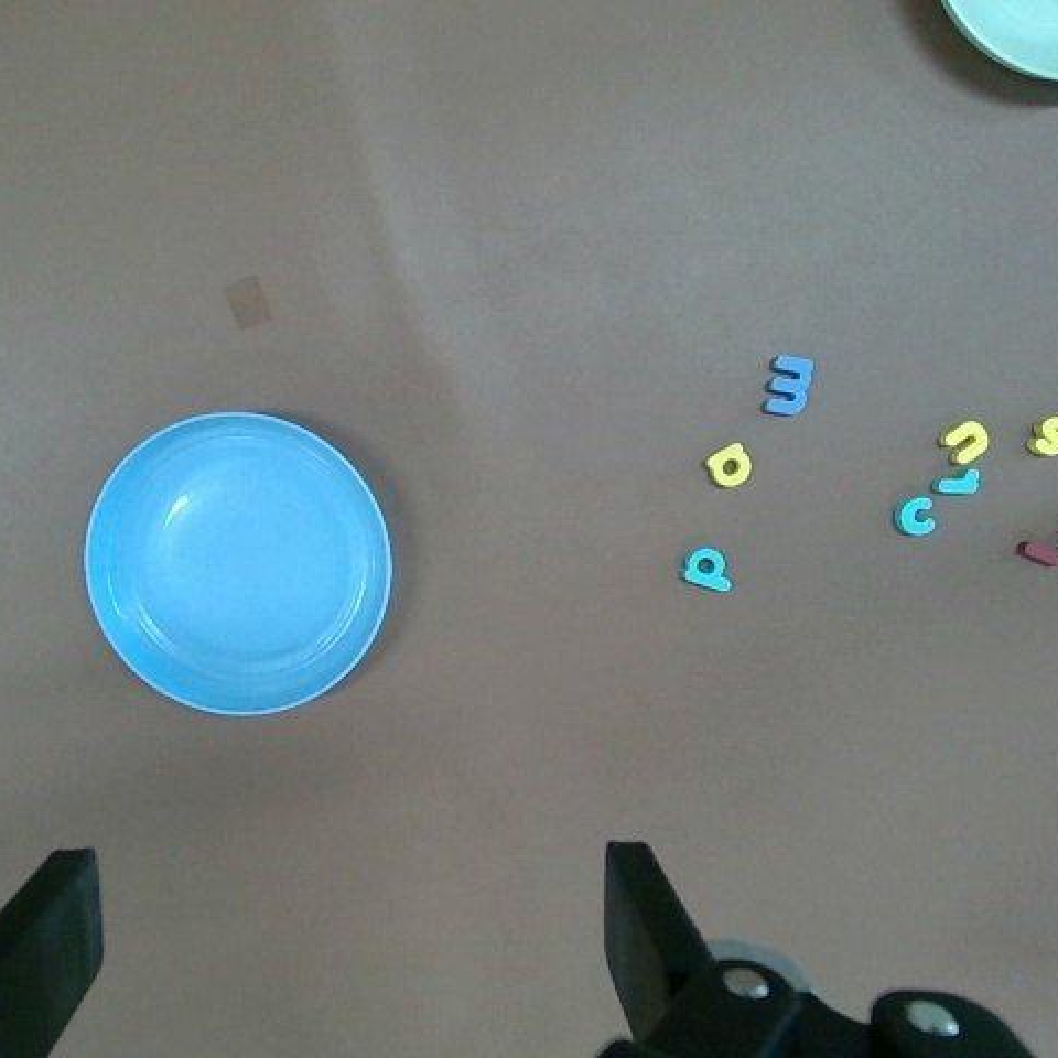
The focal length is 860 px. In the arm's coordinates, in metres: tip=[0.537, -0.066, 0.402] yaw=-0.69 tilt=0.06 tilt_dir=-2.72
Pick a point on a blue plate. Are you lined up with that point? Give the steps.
Blue plate: pixel (239, 560)
Where the gripper would land: (412, 543)
Error right in the picture ≈ -0.115 m
Error up in the picture ≈ -0.009 m
Picture right, in the arm's axes = (cos(yaw), sin(yaw)) = (cos(-0.69), sin(-0.69)) = (0.771, -0.637)
Picture up, in the arm's axes = (-sin(yaw), cos(yaw)) = (0.637, 0.771)
Move = error right × picture right + error up × picture up = -0.115 × (0.771, -0.637) + (-0.009) × (0.637, 0.771) = (-0.094, 0.066) m
Goal = tip + move = (0.537, -0.066) + (-0.094, 0.066) = (0.443, 0.000) m
Length of the move = √((-0.094)² + 0.066²) = 0.115 m
Lined up (within 0.02 m)? 0.115 ≥ 0.02, so no
